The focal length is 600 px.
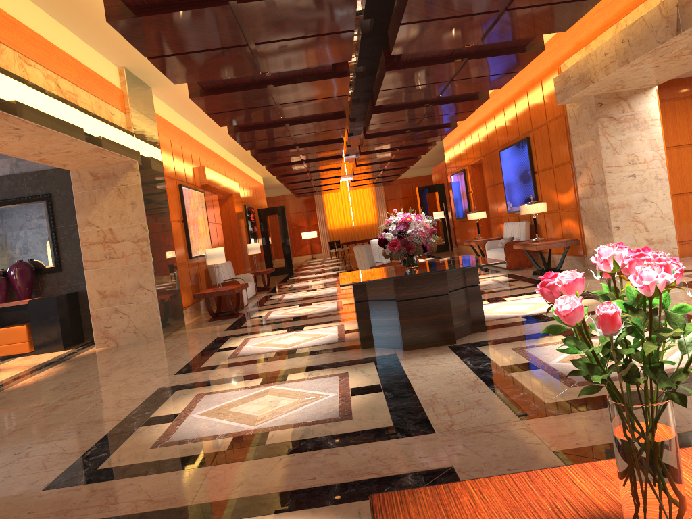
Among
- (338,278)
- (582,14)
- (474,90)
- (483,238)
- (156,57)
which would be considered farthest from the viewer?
(338,278)

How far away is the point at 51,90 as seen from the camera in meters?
6.68

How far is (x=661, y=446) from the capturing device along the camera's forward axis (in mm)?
1140

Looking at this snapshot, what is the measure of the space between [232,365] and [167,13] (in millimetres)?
3504

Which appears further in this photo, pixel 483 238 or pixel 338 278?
pixel 338 278

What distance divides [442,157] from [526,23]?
2286 cm

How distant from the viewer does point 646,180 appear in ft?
29.3

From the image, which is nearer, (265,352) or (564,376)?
(564,376)

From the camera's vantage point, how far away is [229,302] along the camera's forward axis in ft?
34.0

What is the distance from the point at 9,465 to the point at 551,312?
5.40 metres

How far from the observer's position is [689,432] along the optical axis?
2.99 metres

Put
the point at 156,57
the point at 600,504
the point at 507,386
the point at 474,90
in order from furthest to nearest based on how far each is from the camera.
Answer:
1. the point at 474,90
2. the point at 156,57
3. the point at 507,386
4. the point at 600,504

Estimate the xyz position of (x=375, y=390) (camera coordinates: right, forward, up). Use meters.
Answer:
(0.22, 4.56, -1.18)

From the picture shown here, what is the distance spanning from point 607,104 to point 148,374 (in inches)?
289

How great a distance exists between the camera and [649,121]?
8.92 metres

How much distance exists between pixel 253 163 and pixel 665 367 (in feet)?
61.9

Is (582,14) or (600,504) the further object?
(582,14)

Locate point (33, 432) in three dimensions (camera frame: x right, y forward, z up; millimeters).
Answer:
(-2472, 4736, -1561)

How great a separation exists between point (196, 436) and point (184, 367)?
2.62m

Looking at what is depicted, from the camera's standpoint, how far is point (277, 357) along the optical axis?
6.44 m

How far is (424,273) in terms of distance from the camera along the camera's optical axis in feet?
18.6

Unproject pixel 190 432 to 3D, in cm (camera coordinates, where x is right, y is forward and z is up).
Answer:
(-108, 415, -137)

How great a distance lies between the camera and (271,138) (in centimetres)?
1189
